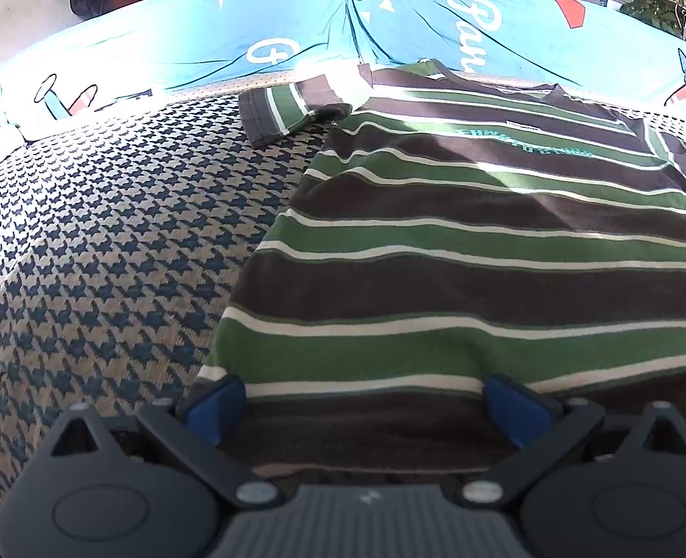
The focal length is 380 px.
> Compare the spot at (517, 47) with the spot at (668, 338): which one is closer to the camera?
spot at (668, 338)
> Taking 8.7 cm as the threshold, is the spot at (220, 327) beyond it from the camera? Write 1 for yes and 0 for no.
1
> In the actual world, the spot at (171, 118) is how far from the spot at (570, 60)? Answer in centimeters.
59.1
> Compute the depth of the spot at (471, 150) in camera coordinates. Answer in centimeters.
30.3
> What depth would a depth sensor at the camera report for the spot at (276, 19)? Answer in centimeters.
44.6
